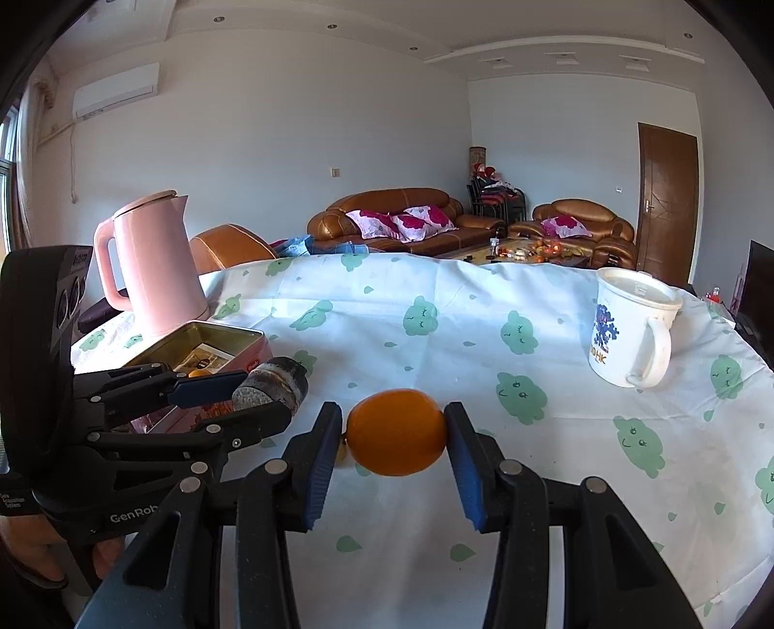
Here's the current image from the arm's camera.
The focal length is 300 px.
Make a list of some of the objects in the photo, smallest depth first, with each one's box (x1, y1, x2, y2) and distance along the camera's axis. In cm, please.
1. white mug: [589, 268, 682, 389], 18.9 cm
2. pink electric kettle: [94, 190, 209, 337], 35.3 cm
3. brown leather armchair: [189, 224, 279, 275], 124.7 cm
4. coffee table: [435, 238, 590, 268], 185.9 cm
5. brown leather sofa: [508, 199, 637, 269], 239.1 cm
6. pink floral pillow: [346, 210, 401, 240], 242.5 cm
7. brown leather sofa: [307, 188, 506, 256], 246.4 cm
8. pink floral pillow: [391, 213, 438, 243], 260.3 cm
9. pink floral pillow: [541, 215, 592, 238], 272.9 cm
10. pink floral pillow: [404, 206, 458, 233], 293.7 cm

